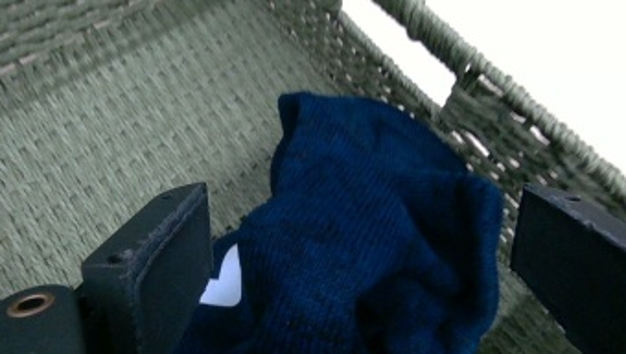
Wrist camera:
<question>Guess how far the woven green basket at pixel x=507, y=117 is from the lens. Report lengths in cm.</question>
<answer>15.7 centimeters</answer>
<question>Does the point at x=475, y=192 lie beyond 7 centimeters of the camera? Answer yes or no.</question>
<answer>yes</answer>
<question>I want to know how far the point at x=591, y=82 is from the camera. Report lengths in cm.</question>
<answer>29.0 centimeters</answer>
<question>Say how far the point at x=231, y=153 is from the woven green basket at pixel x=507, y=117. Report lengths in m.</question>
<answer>0.170 meters</answer>
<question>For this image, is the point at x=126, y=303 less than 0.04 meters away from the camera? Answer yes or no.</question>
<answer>no</answer>
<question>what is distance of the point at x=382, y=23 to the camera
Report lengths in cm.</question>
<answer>31.4 centimeters</answer>
